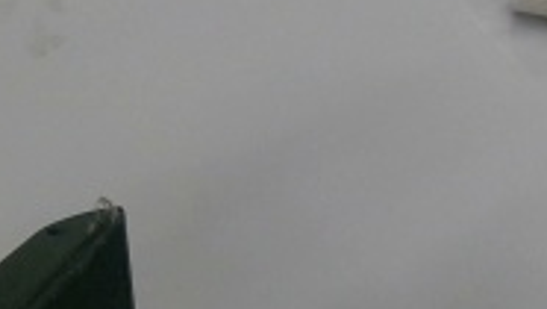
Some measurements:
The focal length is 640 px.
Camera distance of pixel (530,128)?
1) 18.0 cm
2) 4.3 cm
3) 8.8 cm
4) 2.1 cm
1
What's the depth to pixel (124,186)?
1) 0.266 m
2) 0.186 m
2
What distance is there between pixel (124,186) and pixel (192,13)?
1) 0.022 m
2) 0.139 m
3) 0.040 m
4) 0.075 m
4
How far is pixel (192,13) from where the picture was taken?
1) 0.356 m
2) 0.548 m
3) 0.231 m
3
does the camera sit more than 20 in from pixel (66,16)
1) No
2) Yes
1
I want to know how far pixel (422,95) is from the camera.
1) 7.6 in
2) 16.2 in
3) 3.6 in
1
